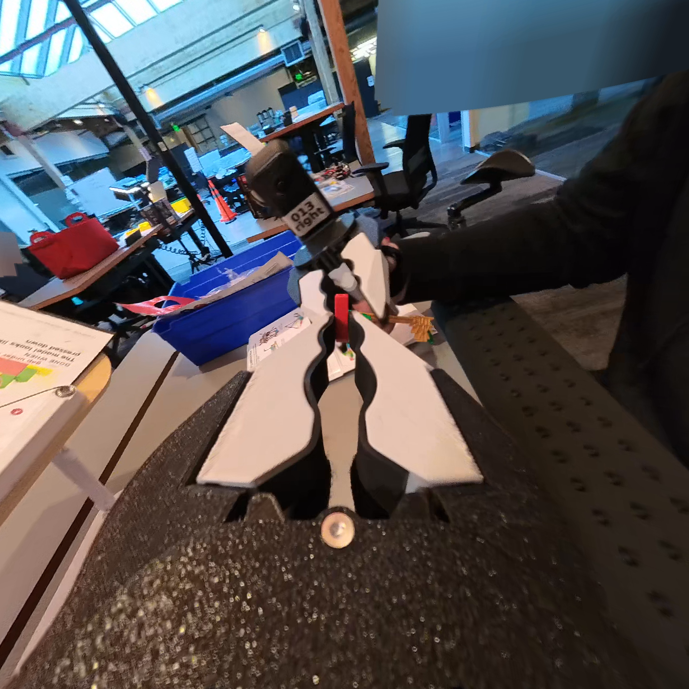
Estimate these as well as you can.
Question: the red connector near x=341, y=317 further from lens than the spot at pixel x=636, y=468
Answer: No

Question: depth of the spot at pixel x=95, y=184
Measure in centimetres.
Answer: 481.3 cm

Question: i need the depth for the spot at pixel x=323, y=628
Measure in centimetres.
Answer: 4.1 cm

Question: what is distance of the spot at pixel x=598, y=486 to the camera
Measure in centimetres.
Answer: 20.5 cm

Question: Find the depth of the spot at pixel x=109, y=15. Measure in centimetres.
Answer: 452.1 cm

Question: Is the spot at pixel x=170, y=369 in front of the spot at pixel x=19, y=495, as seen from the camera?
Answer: No

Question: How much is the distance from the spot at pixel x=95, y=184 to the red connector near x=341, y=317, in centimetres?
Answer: 678.5 cm

